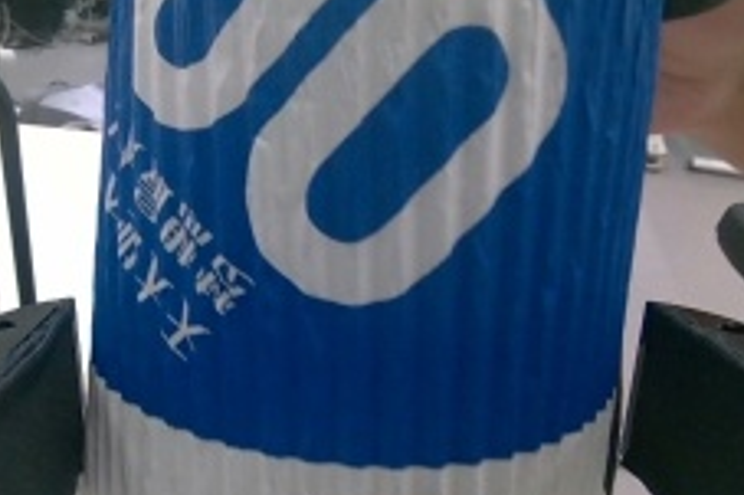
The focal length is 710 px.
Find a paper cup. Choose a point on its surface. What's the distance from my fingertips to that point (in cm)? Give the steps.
Where the fingertips would meet: pixel (352, 380), depth ≈ 11.4 cm
Paper cup: pixel (375, 129), depth ≈ 6.4 cm
Ahead = object depth - fingertip depth = 6.4 - 11.4 = -5.0 cm
Right of the fingertips ≈ -0.2 cm
Down from the fingertips ≈ -2.6 cm
Total distance = sqrt(ahead^2 + right^2 + down^2) = sqrt((-5.0)^2 + (-0.2)^2 + (-2.6)^2) = 5.6 cm
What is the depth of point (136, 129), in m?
0.07
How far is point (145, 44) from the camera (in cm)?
7.0
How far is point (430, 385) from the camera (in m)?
0.07
